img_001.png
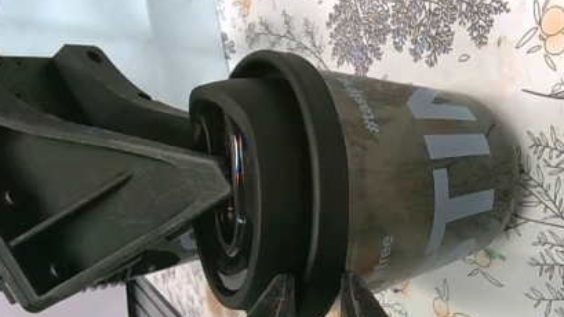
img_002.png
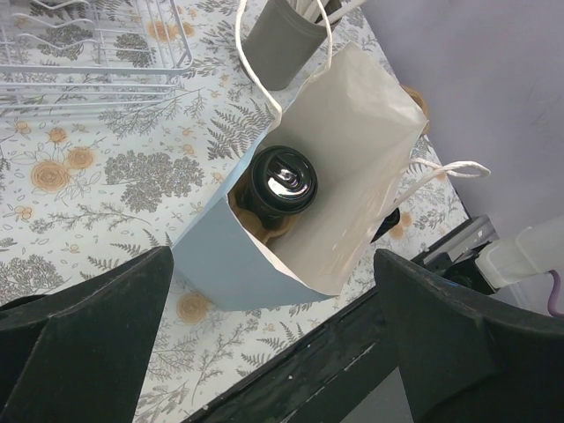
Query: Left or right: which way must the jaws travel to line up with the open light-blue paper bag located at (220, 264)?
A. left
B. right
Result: A.
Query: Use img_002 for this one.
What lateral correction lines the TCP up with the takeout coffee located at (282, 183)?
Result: 0.3 in to the right.
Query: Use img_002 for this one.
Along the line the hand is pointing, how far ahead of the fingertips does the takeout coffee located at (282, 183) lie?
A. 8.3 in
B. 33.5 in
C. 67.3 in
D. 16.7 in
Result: A.
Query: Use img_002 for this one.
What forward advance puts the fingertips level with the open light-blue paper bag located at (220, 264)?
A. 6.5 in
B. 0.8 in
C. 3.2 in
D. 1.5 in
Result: C.
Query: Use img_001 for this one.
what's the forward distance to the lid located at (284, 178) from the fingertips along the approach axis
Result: 0.7 in.
